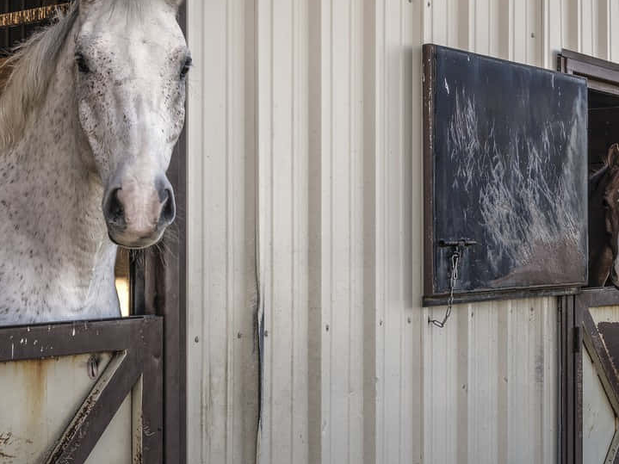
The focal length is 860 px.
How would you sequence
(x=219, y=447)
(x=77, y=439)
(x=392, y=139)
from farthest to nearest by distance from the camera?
(x=392, y=139) → (x=219, y=447) → (x=77, y=439)

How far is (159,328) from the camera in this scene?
214 cm

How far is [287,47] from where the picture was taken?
2554 millimetres

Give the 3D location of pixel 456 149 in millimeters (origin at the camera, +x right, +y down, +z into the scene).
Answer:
(518, -292, 3044)

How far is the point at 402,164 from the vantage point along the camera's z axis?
293 centimetres

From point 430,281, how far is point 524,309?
2.28 feet

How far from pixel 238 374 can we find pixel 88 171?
758 mm

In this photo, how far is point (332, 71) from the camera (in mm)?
2695

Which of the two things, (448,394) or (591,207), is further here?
(591,207)

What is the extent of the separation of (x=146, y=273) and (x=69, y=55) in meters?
0.58

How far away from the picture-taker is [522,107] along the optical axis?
3326mm

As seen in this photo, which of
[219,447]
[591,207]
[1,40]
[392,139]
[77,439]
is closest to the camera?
[77,439]

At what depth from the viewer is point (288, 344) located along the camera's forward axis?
257 cm

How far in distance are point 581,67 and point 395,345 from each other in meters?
1.65

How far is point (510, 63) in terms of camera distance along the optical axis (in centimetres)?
326

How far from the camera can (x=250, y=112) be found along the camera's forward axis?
2.44 metres

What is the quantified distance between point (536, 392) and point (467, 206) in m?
0.96

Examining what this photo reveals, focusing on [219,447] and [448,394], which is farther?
[448,394]

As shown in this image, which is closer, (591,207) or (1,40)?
(591,207)

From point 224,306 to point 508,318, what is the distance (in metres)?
1.45

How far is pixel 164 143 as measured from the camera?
1.77m

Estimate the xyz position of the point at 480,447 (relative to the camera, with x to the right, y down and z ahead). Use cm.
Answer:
(65, 82, 327)

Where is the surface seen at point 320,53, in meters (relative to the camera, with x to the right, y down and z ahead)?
(0.03, -0.55, 2.65)
